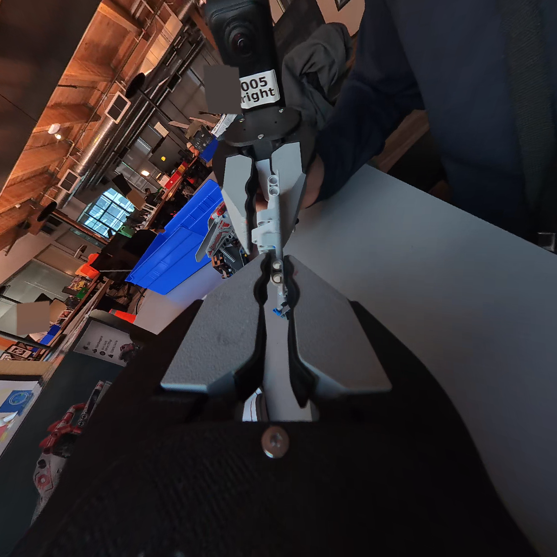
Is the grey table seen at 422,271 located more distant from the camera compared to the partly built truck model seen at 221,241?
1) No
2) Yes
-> 1
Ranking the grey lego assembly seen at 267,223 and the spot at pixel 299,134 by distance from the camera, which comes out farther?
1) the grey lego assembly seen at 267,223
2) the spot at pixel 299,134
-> 2
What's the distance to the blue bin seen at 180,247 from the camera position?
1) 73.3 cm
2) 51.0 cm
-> 2
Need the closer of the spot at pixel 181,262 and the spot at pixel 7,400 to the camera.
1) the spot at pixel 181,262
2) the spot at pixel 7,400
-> 2
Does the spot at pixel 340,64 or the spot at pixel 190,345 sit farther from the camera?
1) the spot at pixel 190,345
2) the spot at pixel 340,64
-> 2
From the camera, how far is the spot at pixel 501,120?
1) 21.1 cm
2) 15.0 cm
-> 2
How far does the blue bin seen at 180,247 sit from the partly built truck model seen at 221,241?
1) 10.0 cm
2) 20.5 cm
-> 2
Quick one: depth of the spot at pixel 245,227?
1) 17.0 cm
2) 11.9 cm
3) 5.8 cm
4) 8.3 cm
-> 1
